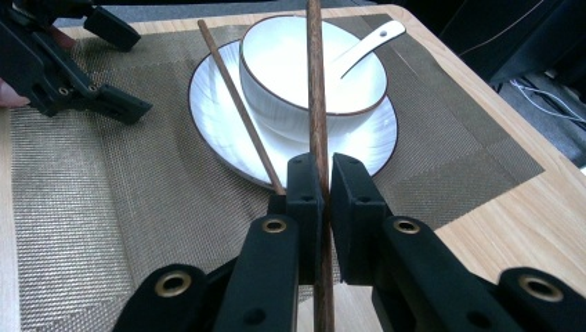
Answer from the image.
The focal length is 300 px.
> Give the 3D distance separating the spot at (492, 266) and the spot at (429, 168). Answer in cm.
~9.7 centimetres
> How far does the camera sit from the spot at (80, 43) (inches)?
~11.2 inches
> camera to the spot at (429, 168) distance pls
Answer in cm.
~28.9 centimetres
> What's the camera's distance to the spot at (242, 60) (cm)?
~20.5 centimetres
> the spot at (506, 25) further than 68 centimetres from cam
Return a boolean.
true
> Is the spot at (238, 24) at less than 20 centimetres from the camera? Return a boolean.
false
